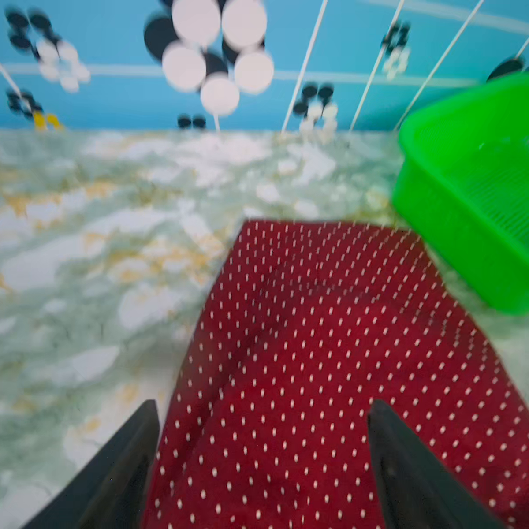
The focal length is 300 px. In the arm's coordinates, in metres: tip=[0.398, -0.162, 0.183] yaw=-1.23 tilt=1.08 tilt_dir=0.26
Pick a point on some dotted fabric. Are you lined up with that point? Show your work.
Dotted fabric: at (322, 342)
Going straight down, the gripper lands at: (224, 445)
Gap right in the picture: about 0.081 m
Gap up in the picture: about 0.073 m
Picture right, in the arm's axes = (cos(yaw), sin(yaw)) = (cos(-1.23), sin(-1.23)) = (0.334, -0.942)
Picture up, in the arm's axes = (-sin(yaw), cos(yaw)) = (0.942, 0.334)
Move = gap right * picture right + gap up * picture up = 0.081 * (0.334, -0.942) + 0.073 * (0.942, 0.334) = (0.096, -0.052) m
Target = tip + move = (0.398, -0.162) + (0.096, -0.052) = (0.494, -0.214) m
Distance to move = sqrt(0.096^2 + (-0.052)^2) = 0.109 m
Lined up (within 0.02 m)? 0.109 >= 0.02, so no
